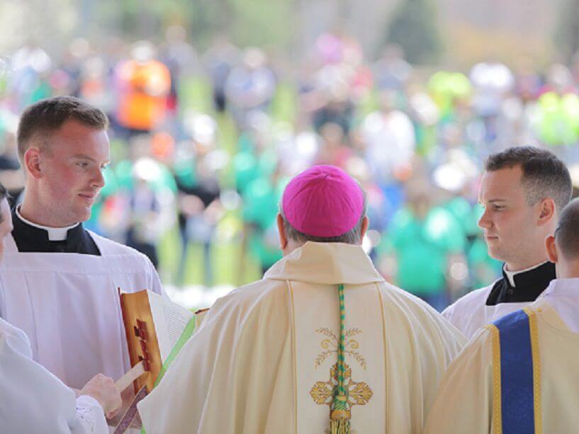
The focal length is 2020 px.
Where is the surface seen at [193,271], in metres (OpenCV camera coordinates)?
(-1.23, 0.70, 25.90)

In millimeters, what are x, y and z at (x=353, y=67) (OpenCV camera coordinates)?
(1126, -2641, 35681)

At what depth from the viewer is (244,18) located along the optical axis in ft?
149

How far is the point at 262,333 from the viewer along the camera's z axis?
22.0ft

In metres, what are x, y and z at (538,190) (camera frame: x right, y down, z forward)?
(1.03, -0.11, 8.30)

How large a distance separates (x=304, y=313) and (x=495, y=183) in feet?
6.10

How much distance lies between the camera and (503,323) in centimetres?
646

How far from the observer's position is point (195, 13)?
44.9 metres

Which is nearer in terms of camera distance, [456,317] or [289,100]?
[456,317]

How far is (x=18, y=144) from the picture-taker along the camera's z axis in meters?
8.72

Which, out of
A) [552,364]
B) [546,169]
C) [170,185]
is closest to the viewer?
[552,364]

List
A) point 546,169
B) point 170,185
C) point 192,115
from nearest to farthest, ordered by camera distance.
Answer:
point 546,169, point 170,185, point 192,115

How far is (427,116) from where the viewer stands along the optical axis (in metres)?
32.8

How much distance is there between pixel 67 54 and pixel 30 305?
934 inches

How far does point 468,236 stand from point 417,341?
1804cm

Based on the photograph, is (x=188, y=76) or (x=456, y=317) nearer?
(x=456, y=317)

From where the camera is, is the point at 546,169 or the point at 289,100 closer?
the point at 546,169

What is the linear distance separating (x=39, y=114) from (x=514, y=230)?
2.07 m

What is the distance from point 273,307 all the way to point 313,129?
24745 millimetres

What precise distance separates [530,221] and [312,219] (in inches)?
64.9

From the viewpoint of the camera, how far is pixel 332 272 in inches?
265

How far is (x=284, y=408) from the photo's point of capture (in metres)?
6.62

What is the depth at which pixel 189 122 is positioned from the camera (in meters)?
29.5
